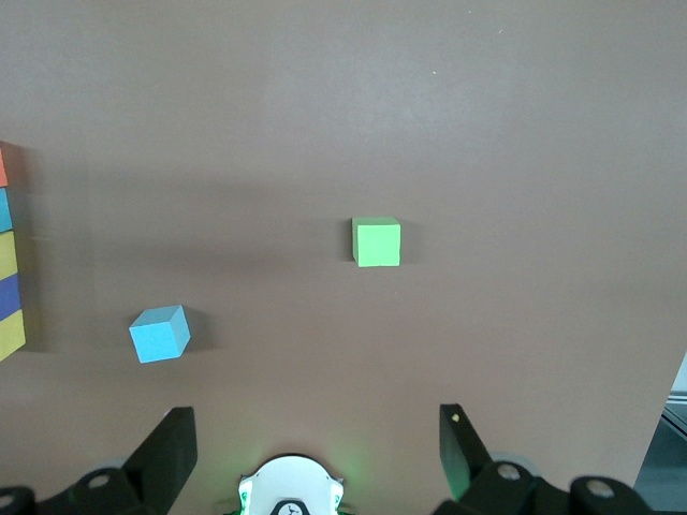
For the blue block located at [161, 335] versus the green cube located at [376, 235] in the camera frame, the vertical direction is down.
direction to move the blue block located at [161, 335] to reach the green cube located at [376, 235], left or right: right
